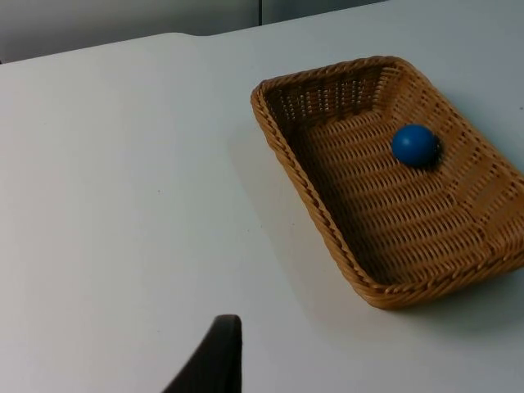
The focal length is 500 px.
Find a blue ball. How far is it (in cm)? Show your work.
Location: (413, 143)
Edge pixels: (415, 124), (415, 166)
Apparent size = 166 - 124 = 42 px
Physical size ≈ 4.4 cm
Depth = focal length · physical size / apparent size = 500 · 4.4 / 42 = 52.4 cm
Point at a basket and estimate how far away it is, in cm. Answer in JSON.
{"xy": [412, 235], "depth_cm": 48.7}
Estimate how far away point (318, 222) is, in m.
0.438
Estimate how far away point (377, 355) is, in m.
0.416
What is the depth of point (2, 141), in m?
0.589
